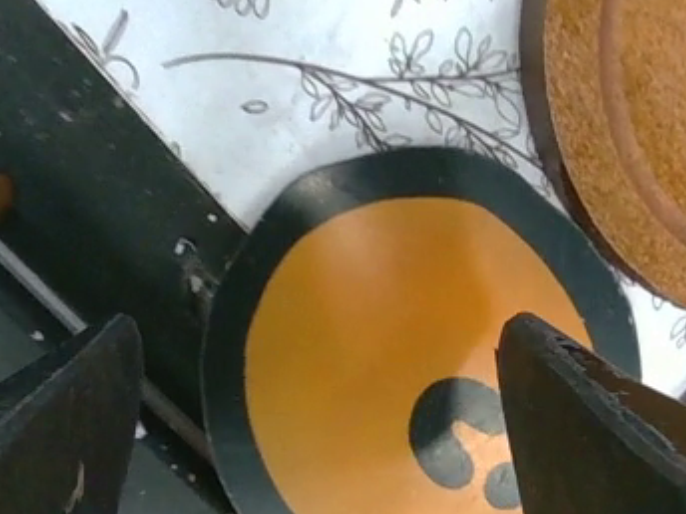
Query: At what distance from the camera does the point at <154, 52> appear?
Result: 144 millimetres
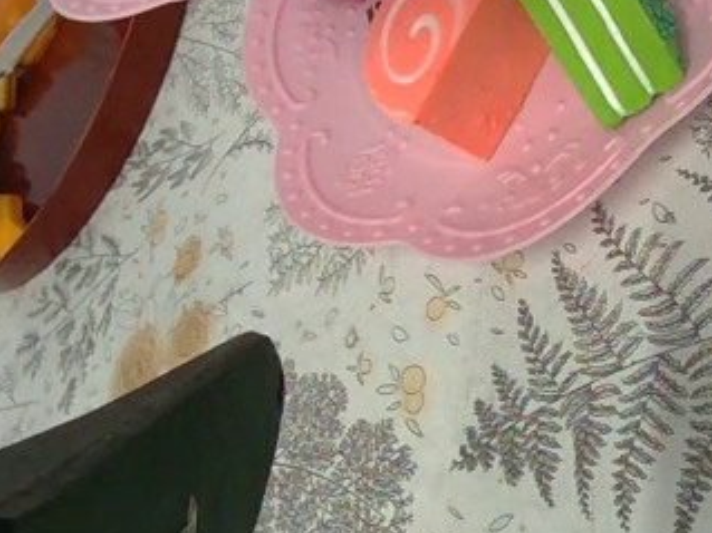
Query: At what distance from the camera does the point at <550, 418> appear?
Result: 268 millimetres
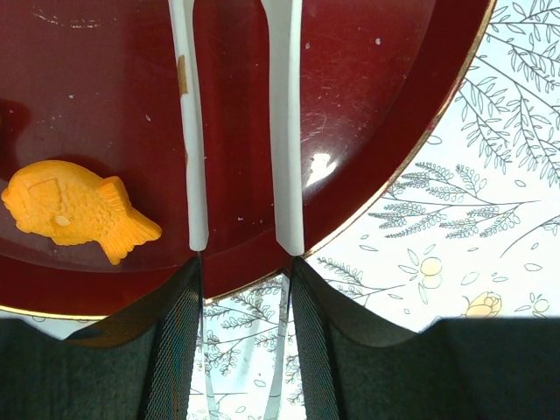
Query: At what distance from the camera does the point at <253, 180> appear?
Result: 165 millimetres
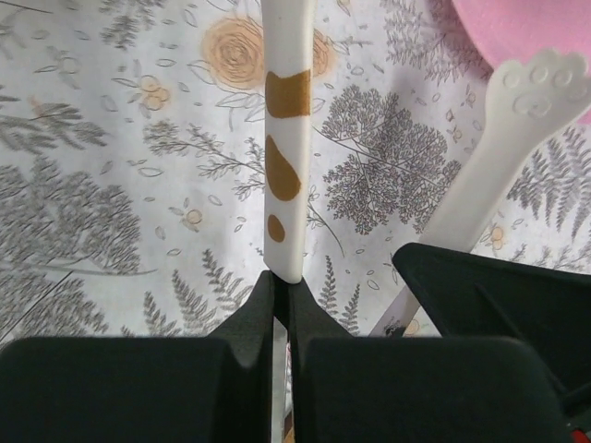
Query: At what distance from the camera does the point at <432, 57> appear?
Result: 263 millimetres
